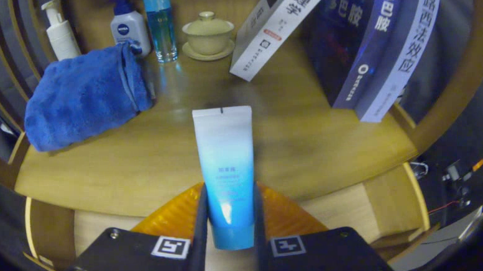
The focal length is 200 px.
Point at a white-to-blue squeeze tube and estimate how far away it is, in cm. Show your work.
Position in the image: (225, 157)
Opposite edges: (203, 181), (254, 176)
Apparent span = sqrt((254 - 203)^2 + (181 - 176)^2) = 51 px
Physical span: about 3.3 cm
Depth = focal length * physical span / apparent span = 200 * 3.3 / 51 = 12.9 cm
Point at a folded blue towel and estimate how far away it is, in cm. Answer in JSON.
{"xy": [86, 96], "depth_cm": 17.6}
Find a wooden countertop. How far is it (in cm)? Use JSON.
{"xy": [316, 145], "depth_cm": 20.7}
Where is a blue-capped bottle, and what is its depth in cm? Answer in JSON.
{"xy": [129, 31], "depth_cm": 29.5}
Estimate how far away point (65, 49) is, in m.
0.241
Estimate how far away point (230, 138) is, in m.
0.125
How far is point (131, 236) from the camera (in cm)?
6.1
